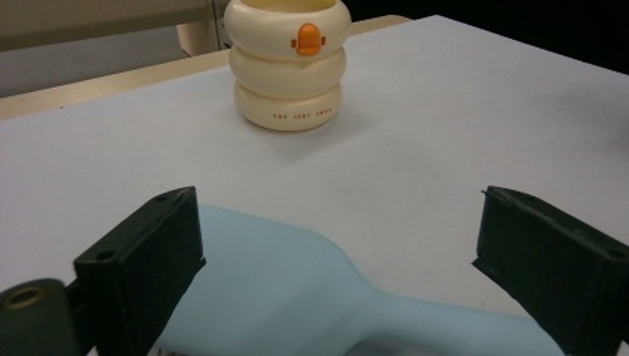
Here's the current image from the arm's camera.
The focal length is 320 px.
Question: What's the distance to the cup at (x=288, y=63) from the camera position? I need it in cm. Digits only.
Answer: 24.6

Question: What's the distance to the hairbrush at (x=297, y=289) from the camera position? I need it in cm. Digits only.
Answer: 18.3

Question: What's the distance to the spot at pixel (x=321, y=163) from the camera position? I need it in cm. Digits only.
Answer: 26.7

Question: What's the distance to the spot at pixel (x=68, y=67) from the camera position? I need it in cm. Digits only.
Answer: 149.7

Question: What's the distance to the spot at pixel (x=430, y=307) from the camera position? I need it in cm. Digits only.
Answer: 18.1

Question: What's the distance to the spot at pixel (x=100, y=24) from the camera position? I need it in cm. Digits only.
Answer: 136.3

